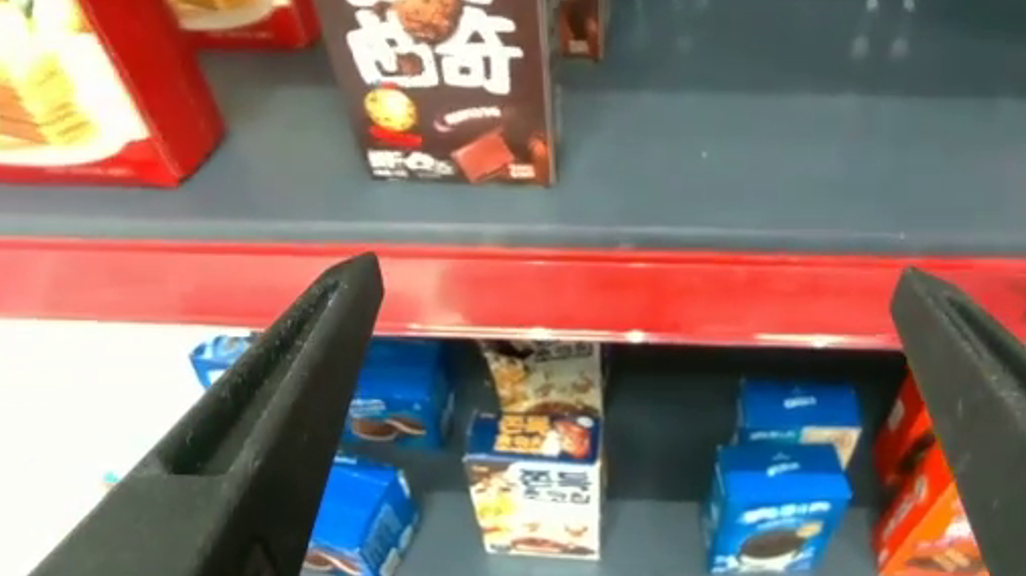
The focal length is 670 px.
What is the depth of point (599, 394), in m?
0.685
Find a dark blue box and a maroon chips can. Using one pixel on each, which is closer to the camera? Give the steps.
Dark blue box: at (779, 493), depth ≈ 51.7 cm
Maroon chips can: at (432, 11), depth ≈ 25.0 cm
Depths: 25.0 < 51.7
Closer to the camera: maroon chips can
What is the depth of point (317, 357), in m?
0.100
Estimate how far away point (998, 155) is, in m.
0.324
